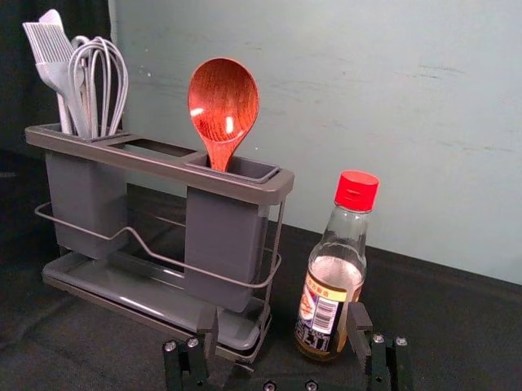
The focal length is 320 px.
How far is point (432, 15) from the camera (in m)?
0.624
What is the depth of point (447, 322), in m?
0.360
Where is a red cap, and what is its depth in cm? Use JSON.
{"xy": [357, 186], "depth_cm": 22.8}
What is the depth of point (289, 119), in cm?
77.7
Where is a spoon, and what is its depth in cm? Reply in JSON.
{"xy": [223, 98], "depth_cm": 26.2}
